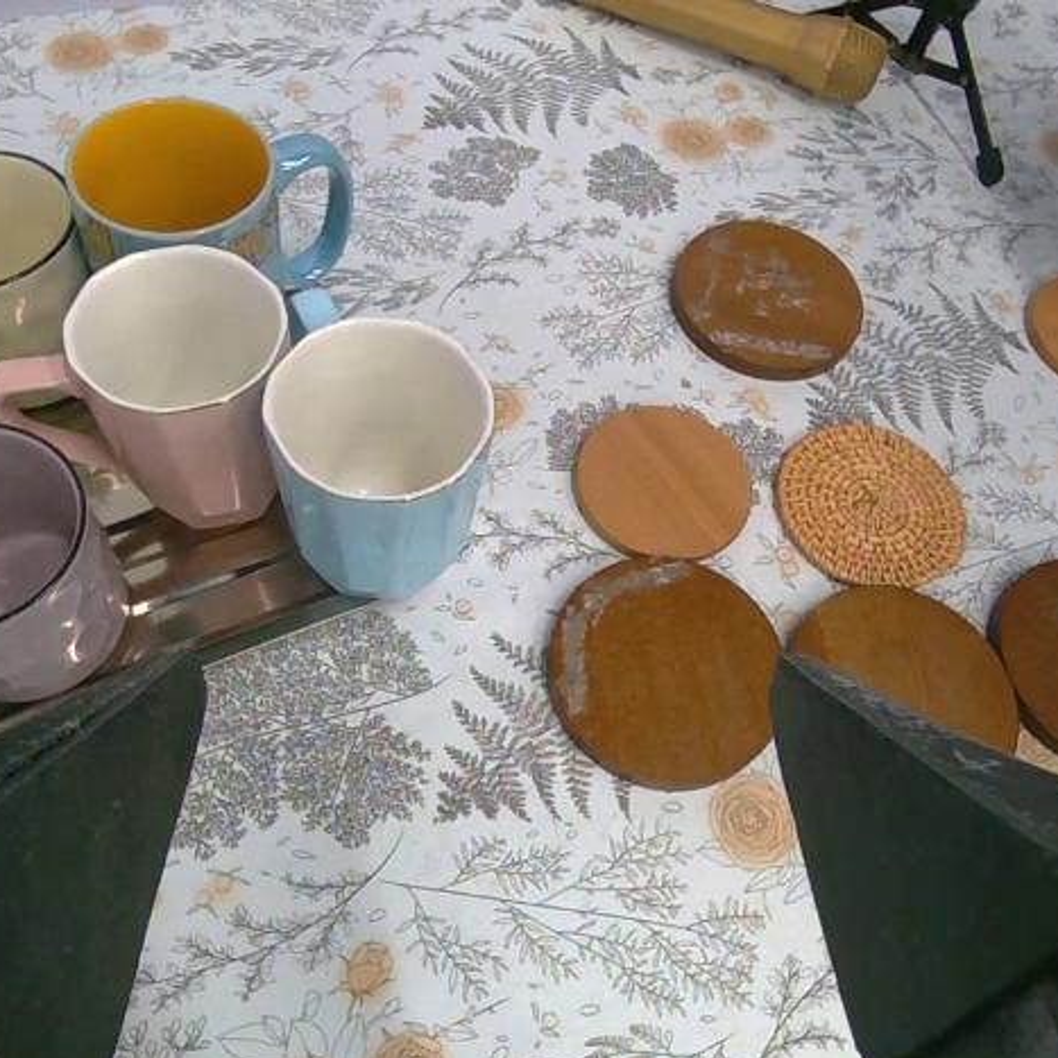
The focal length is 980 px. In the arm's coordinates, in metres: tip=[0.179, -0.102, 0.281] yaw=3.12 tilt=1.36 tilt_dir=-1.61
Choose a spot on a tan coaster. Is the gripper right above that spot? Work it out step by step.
Tan coaster: at (864, 492)
Spot straight below the gripper: (426, 919)
Error right in the picture ≈ 0.217 m
Error up in the picture ≈ 0.209 m
Picture right, in the arm's axes = (cos(yaw), sin(yaw)) = (cos(3.12), sin(3.12)) = (-1.000, 0.022)
Picture up, in the arm's axes = (-sin(yaw), cos(yaw)) = (-0.022, -1.000)
Move = error right × picture right + error up × picture up = 0.217 × (-1.000, 0.022) + 0.209 × (-0.022, -1.000) = (-0.222, -0.204) m
Target = tip + move = (0.179, -0.102) + (-0.222, -0.204) = (-0.043, -0.306) m
Distance to move = √((-0.222)² + (-0.204)²) = 0.301 m
Lined up (within 0.02 m)? 0.301 ≥ 0.02, so no
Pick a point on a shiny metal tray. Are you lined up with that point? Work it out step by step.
Shiny metal tray: at (229, 590)
Spot straight below the gripper: (426, 919)
Error right in the picture ≈ -0.094 m
Error up in the picture ≈ 0.139 m
Picture right, in the arm's axes = (cos(yaw), sin(yaw)) = (cos(3.12), sin(3.12)) = (-1.000, 0.022)
Picture up, in the arm's axes = (-sin(yaw), cos(yaw)) = (-0.022, -1.000)
Move = error right × picture right + error up × picture up = -0.094 × (-1.000, 0.022) + 0.139 × (-0.022, -1.000) = (0.091, -0.141) m
Target = tip + move = (0.179, -0.102) + (0.091, -0.141) = (0.270, -0.243) m
Distance to move = √(0.091² + (-0.141)²) = 0.168 m
Lined up (within 0.02 m)? 0.168 ≥ 0.02, so no
